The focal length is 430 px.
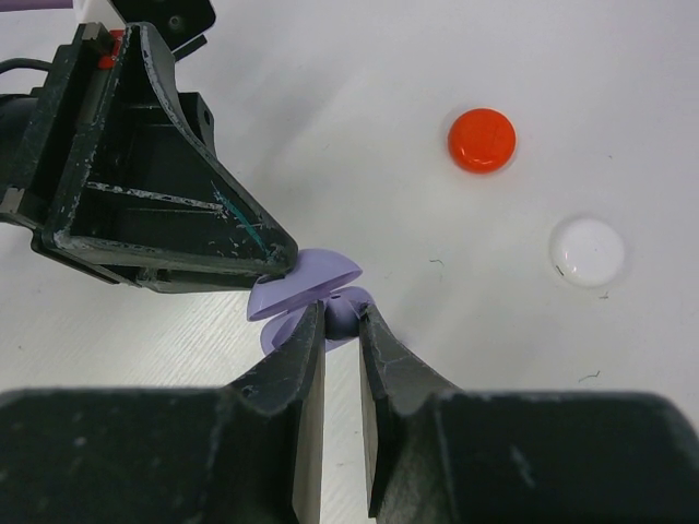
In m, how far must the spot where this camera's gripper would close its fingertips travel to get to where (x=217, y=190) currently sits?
0.07

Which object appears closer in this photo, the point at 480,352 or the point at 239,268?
the point at 239,268

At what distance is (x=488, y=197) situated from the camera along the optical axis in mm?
321

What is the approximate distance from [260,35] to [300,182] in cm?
13.1

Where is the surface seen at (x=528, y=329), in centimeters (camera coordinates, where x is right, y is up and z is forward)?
(12.9, -4.8, 30.7)

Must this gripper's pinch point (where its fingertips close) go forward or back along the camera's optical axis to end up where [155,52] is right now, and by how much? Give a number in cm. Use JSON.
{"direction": "forward", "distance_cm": 2.1}

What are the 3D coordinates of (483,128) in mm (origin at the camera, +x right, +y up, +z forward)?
(98, 98, 309)

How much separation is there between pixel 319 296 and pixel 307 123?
0.21 metres

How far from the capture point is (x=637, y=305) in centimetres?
30.6

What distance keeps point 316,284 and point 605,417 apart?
126mm

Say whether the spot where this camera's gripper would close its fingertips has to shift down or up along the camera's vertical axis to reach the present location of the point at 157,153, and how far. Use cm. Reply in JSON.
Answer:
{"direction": "up", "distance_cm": 6.0}

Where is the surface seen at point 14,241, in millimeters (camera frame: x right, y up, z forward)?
(-265, 17, 334)

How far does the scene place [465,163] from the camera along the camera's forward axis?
0.31 meters

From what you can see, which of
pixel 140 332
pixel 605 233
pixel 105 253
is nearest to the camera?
pixel 105 253

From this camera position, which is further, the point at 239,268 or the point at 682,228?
the point at 682,228

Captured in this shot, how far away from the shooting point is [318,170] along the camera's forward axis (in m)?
0.33

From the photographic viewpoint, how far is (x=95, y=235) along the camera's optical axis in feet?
0.49

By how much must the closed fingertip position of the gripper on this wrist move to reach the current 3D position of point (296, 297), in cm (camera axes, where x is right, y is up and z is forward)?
(-1.7, 0.4, 0.6)

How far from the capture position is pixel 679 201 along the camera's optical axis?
0.31 m

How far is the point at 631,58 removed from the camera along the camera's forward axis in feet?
1.08

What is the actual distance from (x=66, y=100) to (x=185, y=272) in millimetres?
77

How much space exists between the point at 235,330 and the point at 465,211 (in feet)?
0.64

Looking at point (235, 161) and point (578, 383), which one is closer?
point (578, 383)

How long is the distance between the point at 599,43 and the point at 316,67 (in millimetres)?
225

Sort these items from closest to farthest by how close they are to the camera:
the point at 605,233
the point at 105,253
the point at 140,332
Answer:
1. the point at 105,253
2. the point at 605,233
3. the point at 140,332

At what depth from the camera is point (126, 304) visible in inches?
12.70

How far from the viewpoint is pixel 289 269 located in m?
0.15
